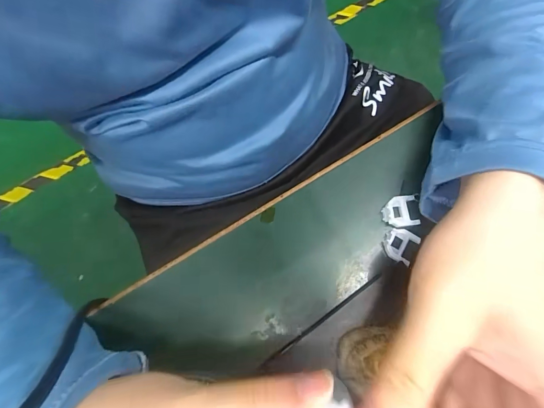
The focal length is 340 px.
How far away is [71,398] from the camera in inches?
6.27

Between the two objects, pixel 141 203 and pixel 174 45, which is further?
pixel 141 203

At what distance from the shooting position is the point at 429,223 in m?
0.223

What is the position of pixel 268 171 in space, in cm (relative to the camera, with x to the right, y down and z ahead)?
(-0.2, -3.8, 39.5)

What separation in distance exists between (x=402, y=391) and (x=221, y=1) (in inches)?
10.50

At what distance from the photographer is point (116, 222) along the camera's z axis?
109.1cm

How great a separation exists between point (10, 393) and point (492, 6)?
344mm

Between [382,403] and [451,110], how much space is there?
6.79 inches

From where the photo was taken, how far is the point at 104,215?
3.588 feet

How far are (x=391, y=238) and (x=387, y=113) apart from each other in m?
0.278

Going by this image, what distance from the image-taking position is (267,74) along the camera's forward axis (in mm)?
319

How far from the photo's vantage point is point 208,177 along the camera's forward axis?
38.2cm

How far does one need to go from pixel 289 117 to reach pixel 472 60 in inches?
7.32

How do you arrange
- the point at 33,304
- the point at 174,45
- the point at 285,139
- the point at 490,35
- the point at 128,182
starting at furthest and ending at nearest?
the point at 128,182 > the point at 285,139 > the point at 174,45 > the point at 33,304 > the point at 490,35

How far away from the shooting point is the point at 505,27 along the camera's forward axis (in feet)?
0.641

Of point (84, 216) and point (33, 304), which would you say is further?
point (84, 216)

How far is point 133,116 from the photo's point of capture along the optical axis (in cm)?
29.5

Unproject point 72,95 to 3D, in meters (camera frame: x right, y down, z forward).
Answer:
(-0.141, -0.079, 0.258)

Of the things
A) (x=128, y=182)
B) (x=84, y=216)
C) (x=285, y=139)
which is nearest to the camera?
(x=285, y=139)

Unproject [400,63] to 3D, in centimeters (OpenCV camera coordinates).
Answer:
(54.3, -59.4, 136.2)

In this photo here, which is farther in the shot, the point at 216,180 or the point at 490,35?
the point at 216,180

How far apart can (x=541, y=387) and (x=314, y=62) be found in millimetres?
332

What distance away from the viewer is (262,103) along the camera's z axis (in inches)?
13.08
